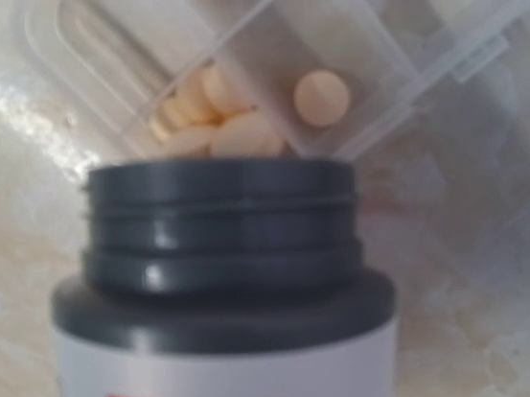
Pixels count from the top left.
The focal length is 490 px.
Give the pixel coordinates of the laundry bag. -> I don't see any laundry bag in this image.
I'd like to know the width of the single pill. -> 0.012 metres
